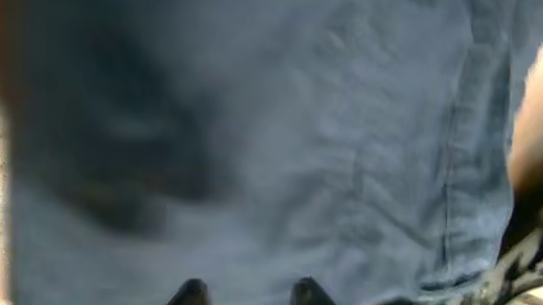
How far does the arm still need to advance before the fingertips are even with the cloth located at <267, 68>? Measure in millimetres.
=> 97 millimetres
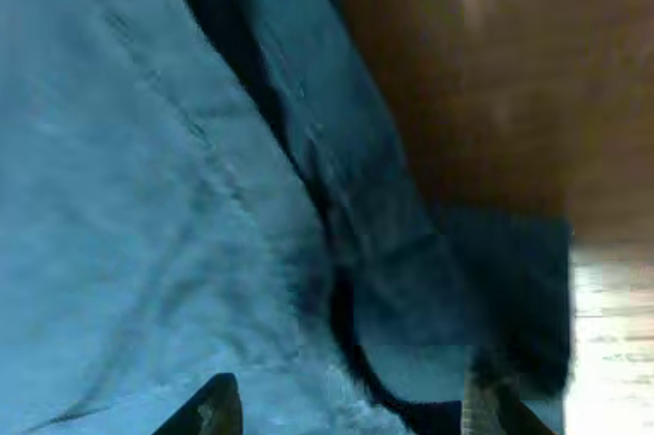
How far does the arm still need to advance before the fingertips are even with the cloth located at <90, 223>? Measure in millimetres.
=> 69 millimetres
